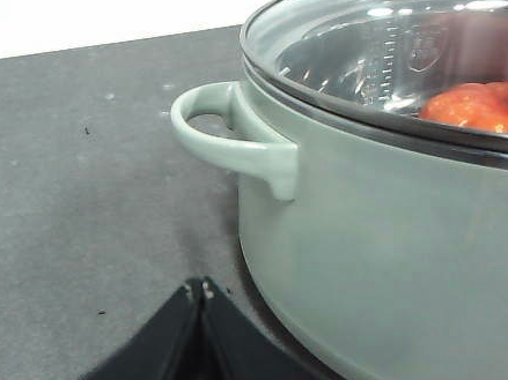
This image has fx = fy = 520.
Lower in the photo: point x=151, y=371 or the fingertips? point x=151, y=371
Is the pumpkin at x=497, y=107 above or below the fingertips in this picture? above
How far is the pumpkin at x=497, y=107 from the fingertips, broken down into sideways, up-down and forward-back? right by 14.2 cm, up by 2.0 cm, forward by 13.4 cm
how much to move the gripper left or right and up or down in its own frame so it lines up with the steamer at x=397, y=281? right by 6.9 cm, down by 2.2 cm
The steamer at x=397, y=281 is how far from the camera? approx. 18.2 cm
